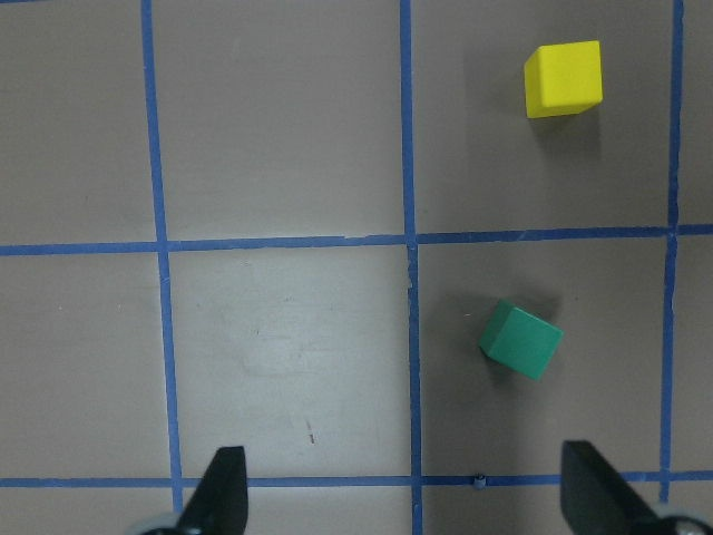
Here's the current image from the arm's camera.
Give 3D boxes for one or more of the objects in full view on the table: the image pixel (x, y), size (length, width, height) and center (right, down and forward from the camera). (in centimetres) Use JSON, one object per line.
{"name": "yellow cube", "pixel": [564, 78], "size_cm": [5.4, 5.4, 5.0], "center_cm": [17.4, -15.8, 44.7]}
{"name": "green cube", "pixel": [515, 338], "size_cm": [5.4, 4.9, 5.2], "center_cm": [14.3, 6.1, 46.7]}

